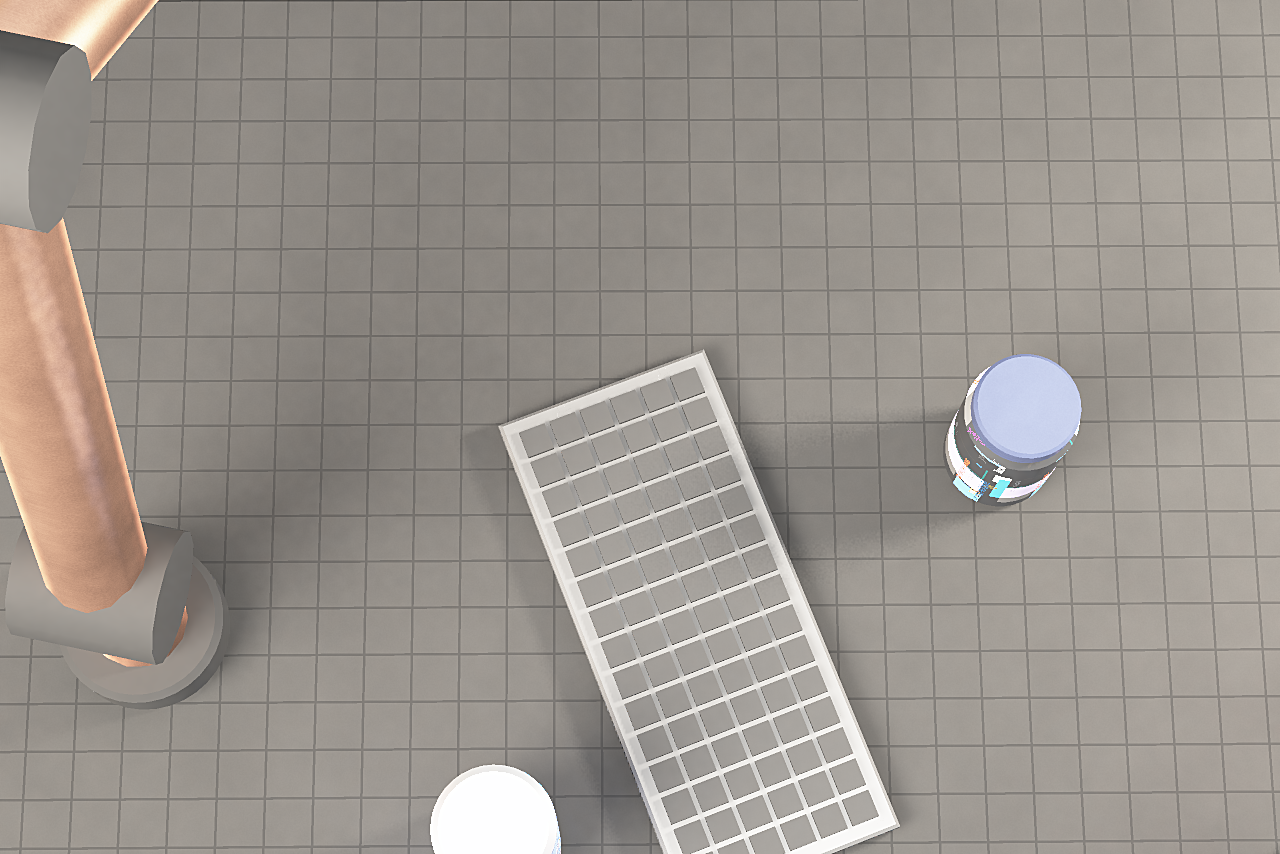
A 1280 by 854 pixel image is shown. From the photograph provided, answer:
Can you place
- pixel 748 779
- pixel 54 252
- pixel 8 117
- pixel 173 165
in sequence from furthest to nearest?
pixel 173 165 > pixel 748 779 > pixel 54 252 > pixel 8 117

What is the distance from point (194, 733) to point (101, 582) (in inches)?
8.25

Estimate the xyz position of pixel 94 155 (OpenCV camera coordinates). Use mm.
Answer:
(-332, -165, 1510)

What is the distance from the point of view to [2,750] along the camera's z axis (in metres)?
1.419

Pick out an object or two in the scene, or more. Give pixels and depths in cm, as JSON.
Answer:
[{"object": "keyboard", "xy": [696, 620], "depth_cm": 142.9}]

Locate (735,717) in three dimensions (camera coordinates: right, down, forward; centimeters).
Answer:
(5.4, 16.6, 141.5)

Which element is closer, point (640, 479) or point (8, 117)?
point (8, 117)

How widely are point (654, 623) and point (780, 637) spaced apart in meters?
0.073

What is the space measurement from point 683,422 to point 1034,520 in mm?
215

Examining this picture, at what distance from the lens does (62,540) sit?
1.192m

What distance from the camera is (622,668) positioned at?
55.95 inches

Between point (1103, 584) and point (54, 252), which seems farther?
point (1103, 584)

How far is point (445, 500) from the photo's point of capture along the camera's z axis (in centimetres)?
145.9

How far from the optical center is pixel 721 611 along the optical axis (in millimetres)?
1427

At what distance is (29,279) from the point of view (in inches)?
39.18

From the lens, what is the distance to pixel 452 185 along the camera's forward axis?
150.8 cm

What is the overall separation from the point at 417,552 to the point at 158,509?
154mm

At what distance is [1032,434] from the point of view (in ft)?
4.440
